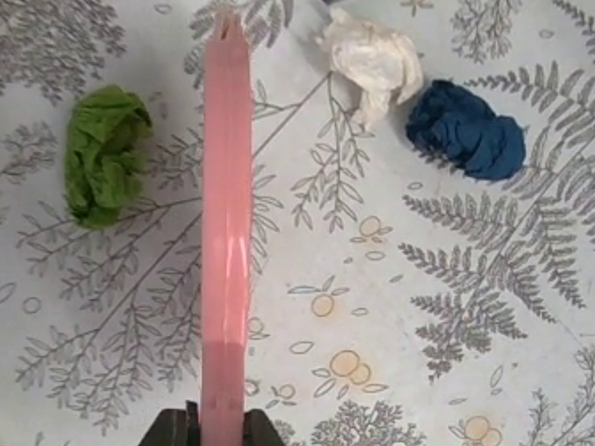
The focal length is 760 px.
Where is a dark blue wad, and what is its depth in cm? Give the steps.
Pixel: (468, 128)
Edges: (415, 106), (522, 159)
Apparent size = sqrt((522 - 415)**2 + (159 - 106)**2) = 119 px
Real size ~ 4.0 cm
Depth = focal length * real size / apparent size = 760 * 4.0 / 119 = 25.5 cm
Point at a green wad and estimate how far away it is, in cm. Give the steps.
Pixel: (107, 153)
Edges: (102, 226), (111, 85)
Apparent size = sqrt((111 - 102)**2 + (226 - 85)**2) = 141 px
Real size ~ 4.8 cm
Depth = focal length * real size / apparent size = 760 * 4.8 / 141 = 25.9 cm
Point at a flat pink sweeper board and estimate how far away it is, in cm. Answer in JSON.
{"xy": [224, 241], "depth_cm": 12.6}
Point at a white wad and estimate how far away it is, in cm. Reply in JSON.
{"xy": [374, 55], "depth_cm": 25.5}
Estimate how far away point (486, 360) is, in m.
0.295
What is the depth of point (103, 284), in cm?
28.0
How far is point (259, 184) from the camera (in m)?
0.277
